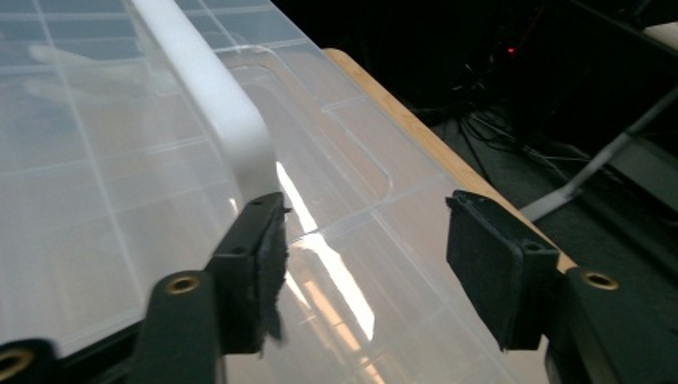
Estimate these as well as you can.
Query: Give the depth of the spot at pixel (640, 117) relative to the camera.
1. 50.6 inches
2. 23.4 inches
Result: 1
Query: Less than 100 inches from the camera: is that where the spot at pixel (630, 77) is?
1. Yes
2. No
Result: 1
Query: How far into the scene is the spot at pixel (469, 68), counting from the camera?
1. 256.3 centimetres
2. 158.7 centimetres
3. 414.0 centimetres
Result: 2
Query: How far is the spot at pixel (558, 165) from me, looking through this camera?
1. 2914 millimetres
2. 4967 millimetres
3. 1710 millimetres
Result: 3
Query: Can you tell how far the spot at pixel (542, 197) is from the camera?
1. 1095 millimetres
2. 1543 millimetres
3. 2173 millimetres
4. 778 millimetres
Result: 2
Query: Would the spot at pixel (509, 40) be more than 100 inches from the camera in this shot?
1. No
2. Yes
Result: 1
